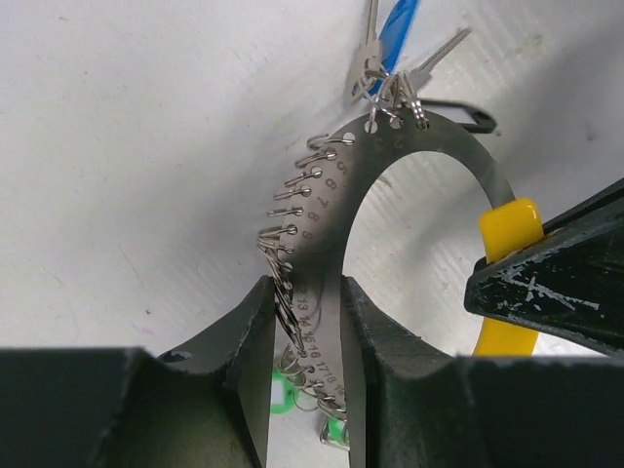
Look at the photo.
<question>Checking: how far is the blue-tagged key @ column 398, row 24 from my camera right now (inches)?</question>
<answer>6.1</answer>
<question>Checking: how far is the green tag @ column 283, row 395 from my camera right now (inches)?</question>
<answer>7.4</answer>
<question>Checking: how far is pixel column 286, row 153 from my camera right now (inches)?</question>
<answer>6.7</answer>
<question>Checking: how far is pixel column 330, row 195 from my camera right now (inches)?</question>
<answer>5.6</answer>
